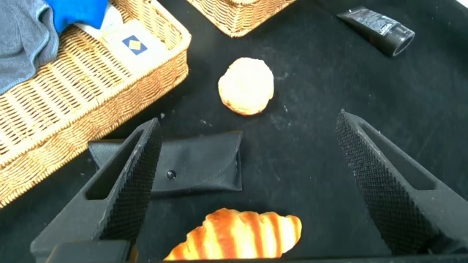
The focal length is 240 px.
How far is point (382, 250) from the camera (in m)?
0.287
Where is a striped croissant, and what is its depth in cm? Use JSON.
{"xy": [246, 234], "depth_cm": 23.0}
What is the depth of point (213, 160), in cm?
26.9
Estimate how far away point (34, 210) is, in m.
0.248
